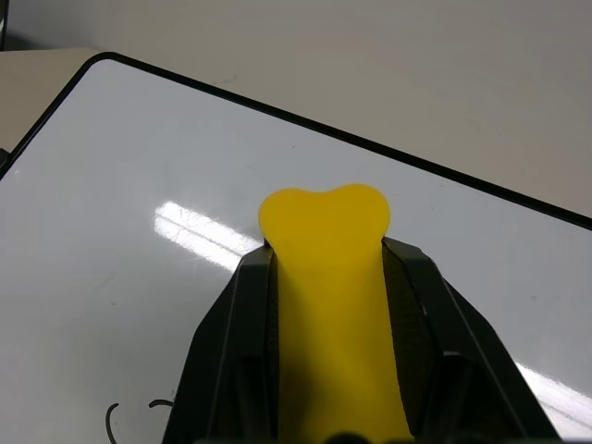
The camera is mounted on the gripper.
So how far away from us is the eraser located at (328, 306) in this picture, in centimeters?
around 9.2 centimeters
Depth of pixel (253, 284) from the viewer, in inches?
around 3.0 inches
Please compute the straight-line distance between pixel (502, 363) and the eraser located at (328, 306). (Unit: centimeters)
around 4.0 centimeters
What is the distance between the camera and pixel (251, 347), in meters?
around 0.062 meters
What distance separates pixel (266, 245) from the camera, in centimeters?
around 10.4 centimeters
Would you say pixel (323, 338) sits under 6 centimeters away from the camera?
no
